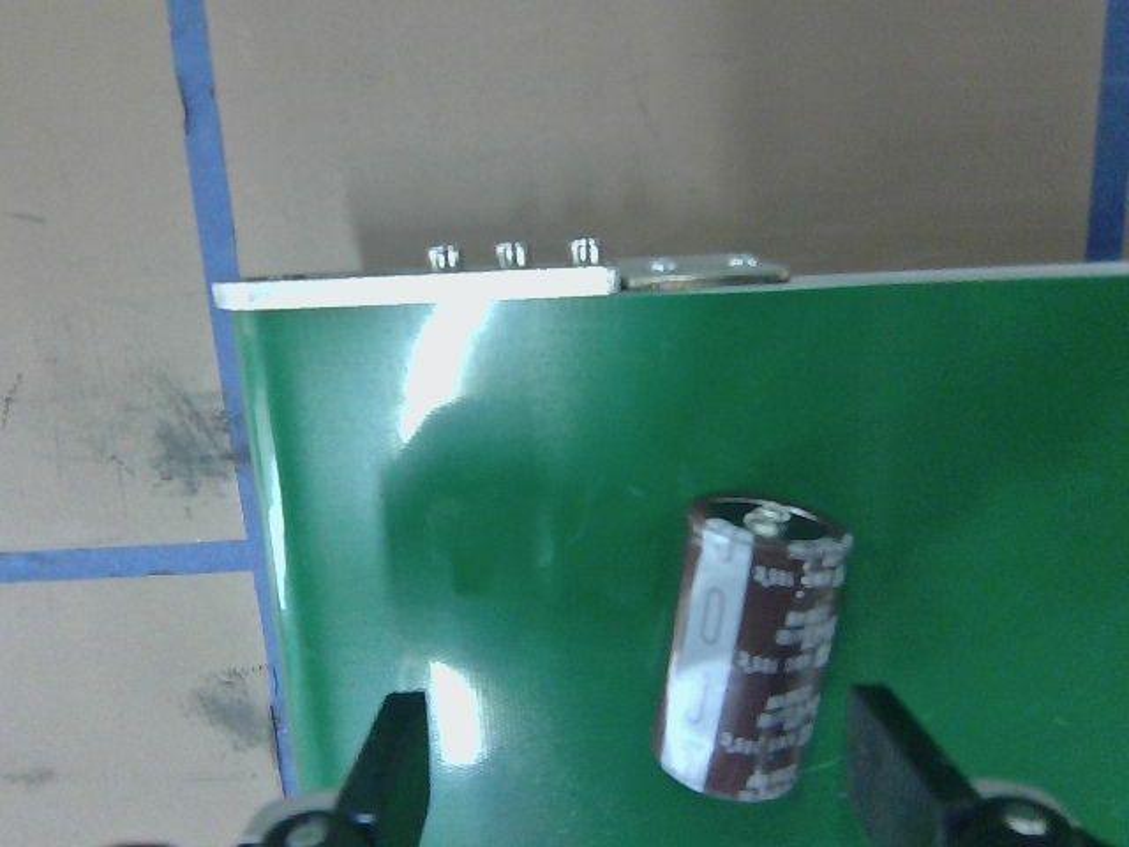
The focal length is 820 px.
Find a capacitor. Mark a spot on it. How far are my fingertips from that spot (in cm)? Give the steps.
Where the fingertips would meet: pixel (632, 719), depth ≈ 16.0 cm
Capacitor: pixel (762, 572), depth ≈ 16.2 cm
Ahead = object depth - fingertip depth = 16.2 - 16.0 = 0.2 cm
Right of the fingertips ≈ 2.6 cm
Down from the fingertips ≈ -2.9 cm
Distance = √(ahead² + right² + down²) = √(0.2² + 2.6² + (-2.9)²) = 3.9 cm
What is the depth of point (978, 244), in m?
0.223
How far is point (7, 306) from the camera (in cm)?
23.5
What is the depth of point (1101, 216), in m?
0.220
